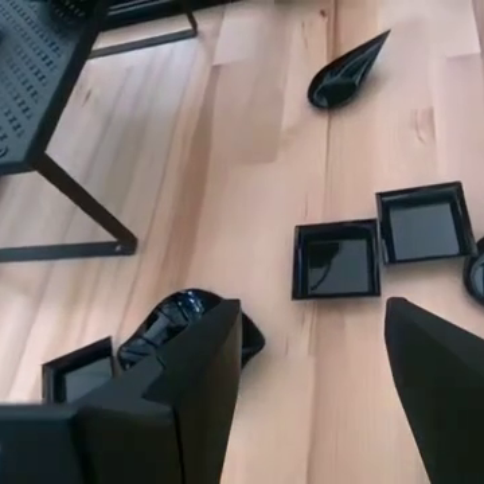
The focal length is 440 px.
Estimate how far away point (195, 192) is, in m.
0.407
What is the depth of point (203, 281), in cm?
35.6
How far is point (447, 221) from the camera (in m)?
0.315
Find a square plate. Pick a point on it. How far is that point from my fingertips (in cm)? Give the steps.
Where the fingertips would meet: at (318, 322), depth ≈ 11.0 cm
Square plate: at (335, 256), depth ≈ 32.8 cm
Forward = object depth − fingertip depth = 32.8 − 11.0 = 21.8 cm
Right of the fingertips ≈ 3.3 cm
Down from the fingertips ≈ -1.2 cm
Straight-line distance = √(forward² + right² + down²) = √(21.8² + 3.3² + (-1.2)²) = 22.1 cm
